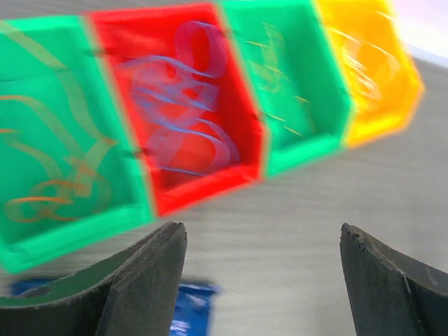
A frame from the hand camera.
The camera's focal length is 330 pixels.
Query: Need the red bin at (197, 128)'s length. In centimeters, please. Digits only.
Result: 18.0
Query: How far is the red bin at (197, 128) from where the picture was taken? In centimeters, please. Digits only.
Result: 36.6
Query: I'd like to know the distance between the yellow bin at (385, 87) and the red bin at (197, 128). In centimeters, please. Digits only.
Result: 27.0
